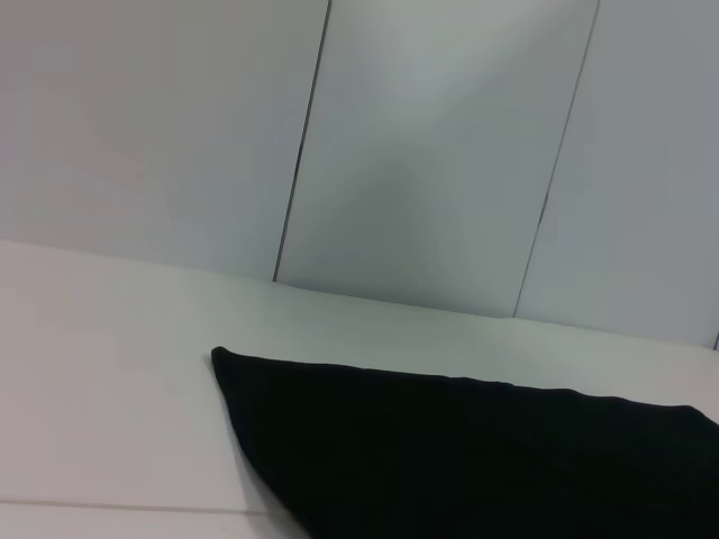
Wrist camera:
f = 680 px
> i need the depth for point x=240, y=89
About 88.0 centimeters from the camera.
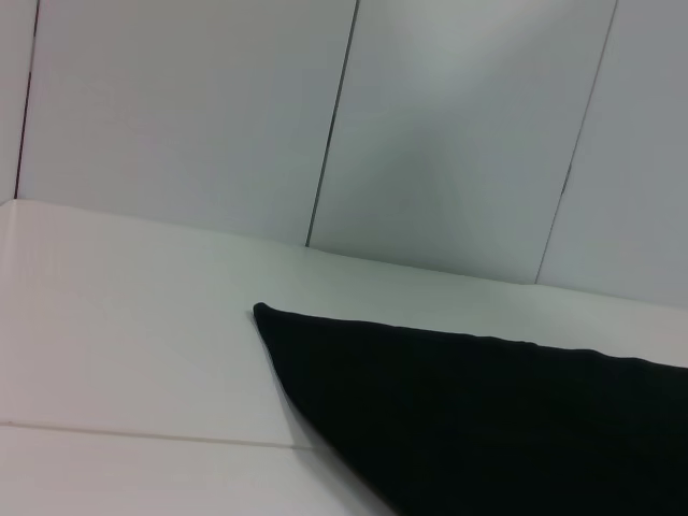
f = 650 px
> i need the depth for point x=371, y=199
About 96.6 centimeters from the camera.
